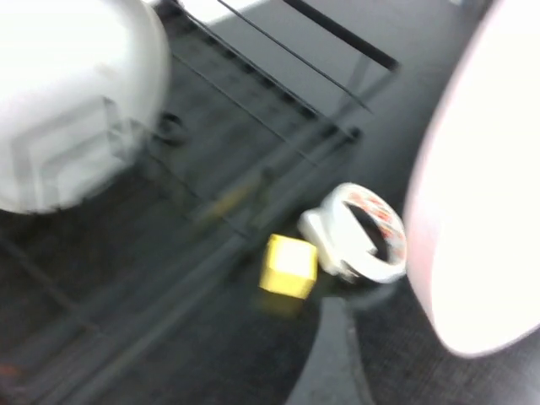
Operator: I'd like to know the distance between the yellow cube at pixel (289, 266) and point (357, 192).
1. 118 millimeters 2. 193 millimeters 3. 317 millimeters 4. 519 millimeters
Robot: 1.
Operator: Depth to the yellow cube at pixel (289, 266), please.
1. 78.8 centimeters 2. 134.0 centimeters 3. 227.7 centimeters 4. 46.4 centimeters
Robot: 4.
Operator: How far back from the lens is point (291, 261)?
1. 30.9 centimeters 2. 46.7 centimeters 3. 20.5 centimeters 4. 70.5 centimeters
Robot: 2.
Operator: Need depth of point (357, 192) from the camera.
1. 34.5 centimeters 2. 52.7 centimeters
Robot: 2.
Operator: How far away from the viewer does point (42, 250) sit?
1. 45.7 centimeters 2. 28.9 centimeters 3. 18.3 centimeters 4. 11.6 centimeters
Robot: 1.
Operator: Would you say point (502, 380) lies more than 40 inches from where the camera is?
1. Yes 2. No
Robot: 2.
